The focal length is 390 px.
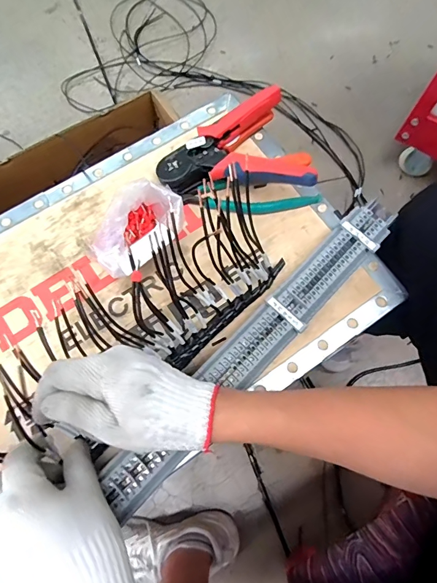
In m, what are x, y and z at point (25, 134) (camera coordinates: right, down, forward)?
(-0.484, -0.394, 0.973)

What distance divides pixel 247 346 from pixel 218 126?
0.856ft

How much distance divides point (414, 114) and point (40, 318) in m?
0.808

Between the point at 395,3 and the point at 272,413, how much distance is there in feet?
4.929

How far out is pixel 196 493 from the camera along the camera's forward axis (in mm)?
704

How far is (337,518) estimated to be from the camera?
27.35 inches

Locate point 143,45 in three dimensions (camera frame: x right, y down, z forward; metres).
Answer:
(-0.210, -0.694, 1.093)

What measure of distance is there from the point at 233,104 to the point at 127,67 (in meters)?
0.714

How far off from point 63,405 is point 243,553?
55.3 centimetres

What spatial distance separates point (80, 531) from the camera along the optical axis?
24.6 cm

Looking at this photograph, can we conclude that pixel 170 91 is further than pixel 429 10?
No

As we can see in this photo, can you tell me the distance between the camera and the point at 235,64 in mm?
1092

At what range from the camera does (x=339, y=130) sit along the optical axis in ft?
3.332

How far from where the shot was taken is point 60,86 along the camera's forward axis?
102.0 cm

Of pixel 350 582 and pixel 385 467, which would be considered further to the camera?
pixel 350 582

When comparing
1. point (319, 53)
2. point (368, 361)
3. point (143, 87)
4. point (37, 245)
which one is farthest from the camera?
point (319, 53)

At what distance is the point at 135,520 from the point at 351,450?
0.542 meters

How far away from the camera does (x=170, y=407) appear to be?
0.273 meters

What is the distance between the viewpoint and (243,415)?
10.81 inches

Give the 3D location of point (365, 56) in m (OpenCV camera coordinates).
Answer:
(0.432, -0.691, 1.140)

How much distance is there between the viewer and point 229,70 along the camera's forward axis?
1.081 m

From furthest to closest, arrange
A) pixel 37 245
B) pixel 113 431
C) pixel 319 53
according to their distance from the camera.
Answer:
pixel 319 53
pixel 37 245
pixel 113 431

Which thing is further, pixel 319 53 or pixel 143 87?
pixel 319 53
